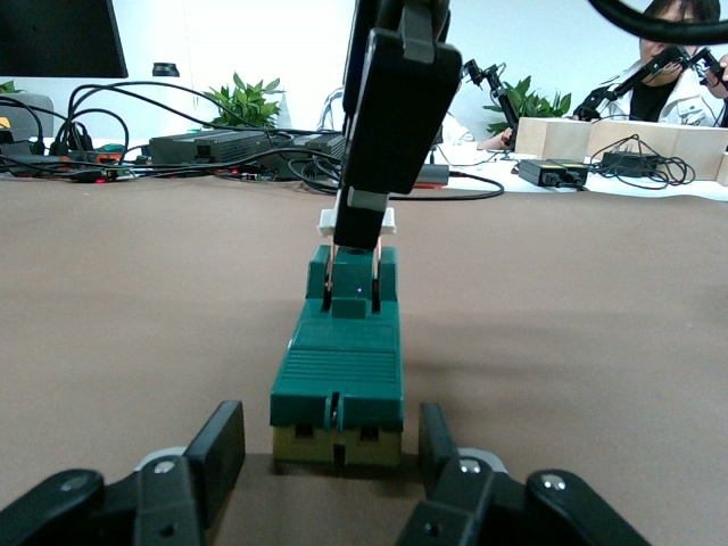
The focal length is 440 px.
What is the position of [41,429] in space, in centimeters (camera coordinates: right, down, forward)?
(-12.2, 5.7, 16.4)

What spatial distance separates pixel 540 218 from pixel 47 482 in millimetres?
476

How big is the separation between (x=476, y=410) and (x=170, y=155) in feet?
2.30

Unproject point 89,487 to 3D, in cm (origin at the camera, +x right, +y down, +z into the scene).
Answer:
(-6.5, 4.9, 10.2)

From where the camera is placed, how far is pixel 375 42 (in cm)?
12.9

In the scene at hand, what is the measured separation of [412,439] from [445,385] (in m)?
0.04

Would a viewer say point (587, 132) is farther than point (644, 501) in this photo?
Yes

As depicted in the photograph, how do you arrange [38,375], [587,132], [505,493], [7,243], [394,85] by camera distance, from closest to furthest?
[505,493]
[394,85]
[38,375]
[7,243]
[587,132]

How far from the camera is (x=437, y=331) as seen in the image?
0.790 ft

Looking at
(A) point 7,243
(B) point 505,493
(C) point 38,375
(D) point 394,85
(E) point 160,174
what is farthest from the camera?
(E) point 160,174

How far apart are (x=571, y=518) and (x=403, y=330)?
0.15 meters

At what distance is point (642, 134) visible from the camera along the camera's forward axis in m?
0.85

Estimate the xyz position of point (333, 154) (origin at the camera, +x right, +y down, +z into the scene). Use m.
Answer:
(-0.053, -0.196, 0.698)

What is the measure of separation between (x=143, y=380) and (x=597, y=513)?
178 mm

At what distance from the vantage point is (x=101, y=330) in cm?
23.3

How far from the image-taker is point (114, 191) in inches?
22.63

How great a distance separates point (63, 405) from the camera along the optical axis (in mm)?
176

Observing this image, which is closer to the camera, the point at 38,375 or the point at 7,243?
the point at 38,375

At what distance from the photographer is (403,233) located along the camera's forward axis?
1.373 feet

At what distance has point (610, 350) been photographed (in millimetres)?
224

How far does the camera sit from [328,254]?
211 mm

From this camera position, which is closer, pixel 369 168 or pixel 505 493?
pixel 505 493

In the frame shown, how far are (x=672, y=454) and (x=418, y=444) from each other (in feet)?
0.30
